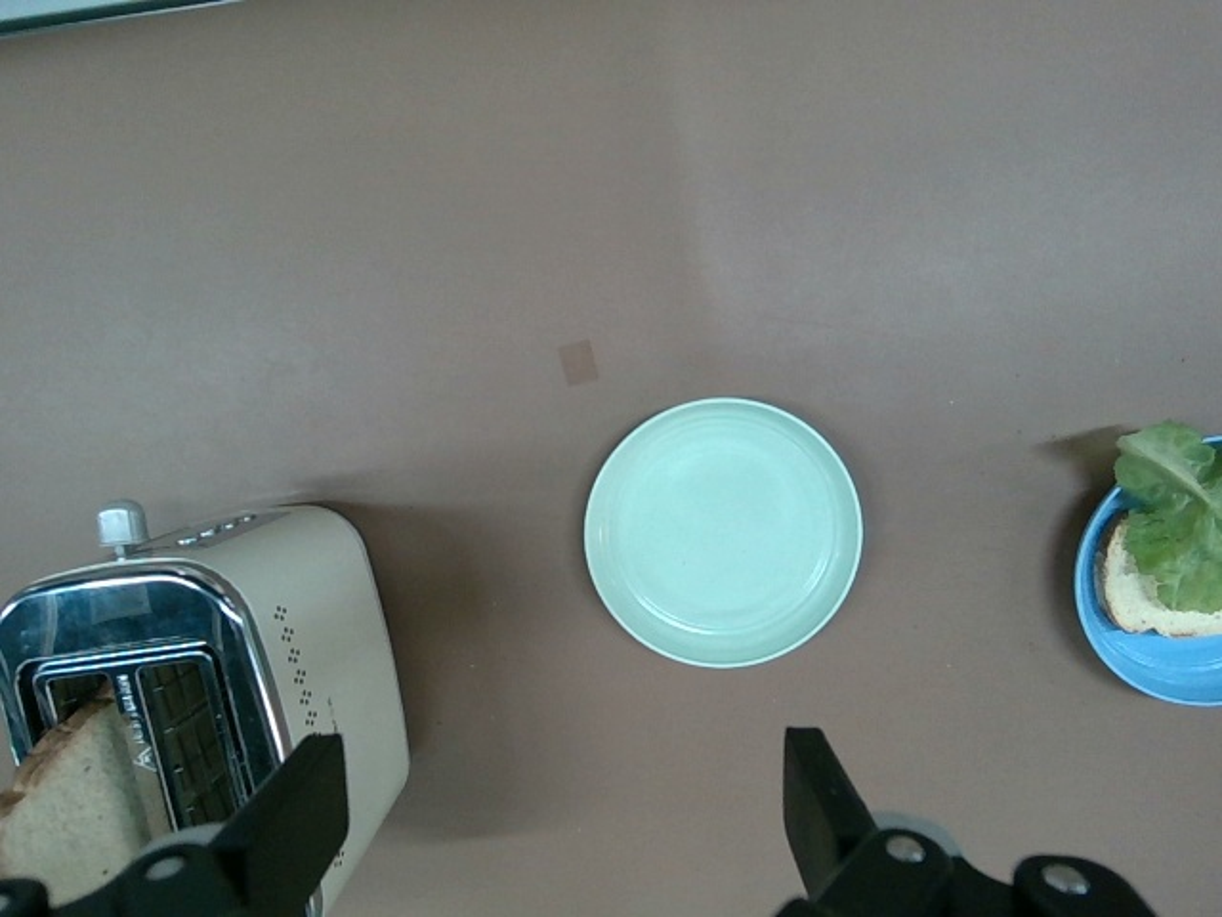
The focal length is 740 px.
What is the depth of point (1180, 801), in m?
0.570
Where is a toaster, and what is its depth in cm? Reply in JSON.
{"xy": [231, 631], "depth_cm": 39.3}
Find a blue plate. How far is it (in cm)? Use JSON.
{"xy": [1177, 669], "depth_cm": 54.4}
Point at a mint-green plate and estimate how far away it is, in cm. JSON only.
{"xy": [722, 514], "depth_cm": 54.7}
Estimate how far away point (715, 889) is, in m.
0.601
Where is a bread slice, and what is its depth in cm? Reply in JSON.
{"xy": [1131, 597], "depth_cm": 53.2}
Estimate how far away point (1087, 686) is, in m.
0.561
